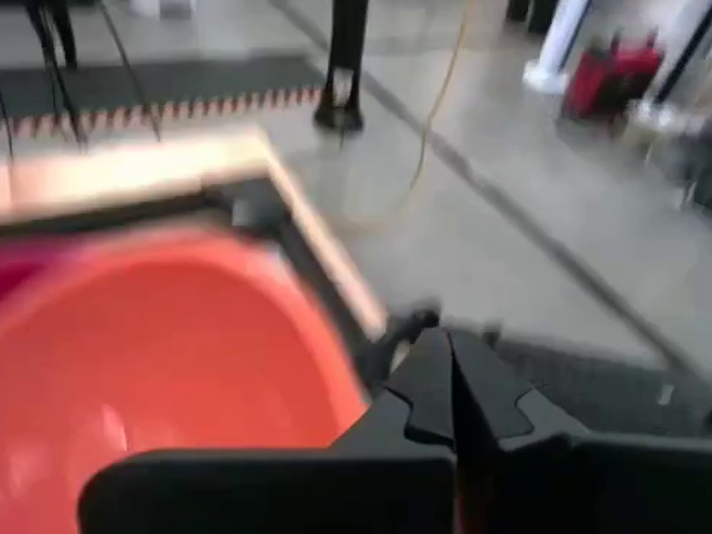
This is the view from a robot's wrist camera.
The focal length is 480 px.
Input: distance from camera to the point at [80, 183]? Measure in centimeters.
Output: 41.7 centimetres.
Input: does the point at [61, 165] sit closer to the lens than the point at [524, 257] does
Write 1 for yes and 0 for no.
Output: 1
Input: How far is the point at [325, 475] from me, looking through this camera? Measure in centimeters.
Output: 3.4 centimetres.
Input: What is the distance between the camera and the point at [166, 196]? Measure in centimeters.
Output: 41.1 centimetres.
Input: The point at [411, 279]: less than 70 centimetres from camera? Write 1 for yes and 0 for no.
Output: 0
Input: What's the z-distance of the point at [361, 340] from the camera? Measure in centimeters.
Output: 32.8 centimetres.
